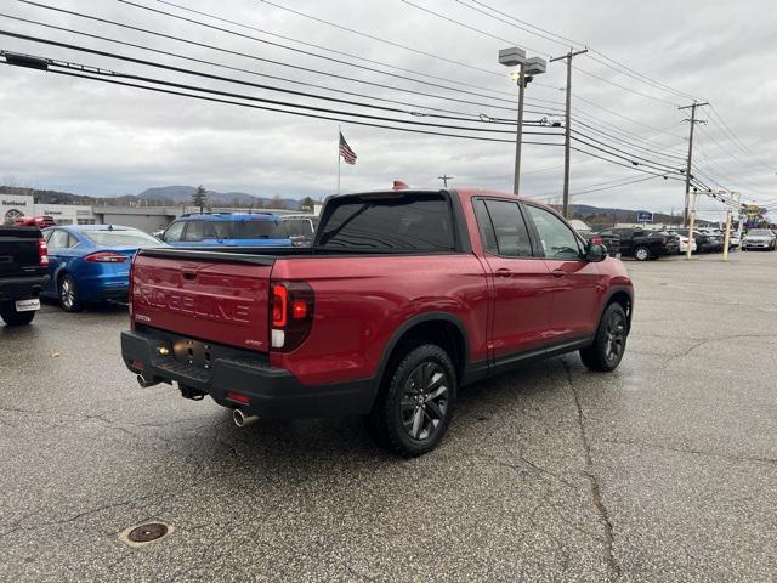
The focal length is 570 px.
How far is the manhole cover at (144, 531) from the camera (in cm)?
290.4
